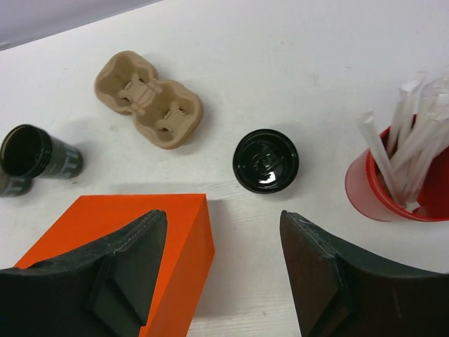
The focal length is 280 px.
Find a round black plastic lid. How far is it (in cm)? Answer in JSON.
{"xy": [265, 164], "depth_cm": 39.5}
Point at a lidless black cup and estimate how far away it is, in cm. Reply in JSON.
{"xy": [31, 154], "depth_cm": 48.6}
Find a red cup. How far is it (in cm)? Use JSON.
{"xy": [365, 192], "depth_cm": 31.8}
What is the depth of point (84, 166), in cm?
53.6
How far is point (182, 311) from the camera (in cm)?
30.4
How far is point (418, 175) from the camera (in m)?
0.31
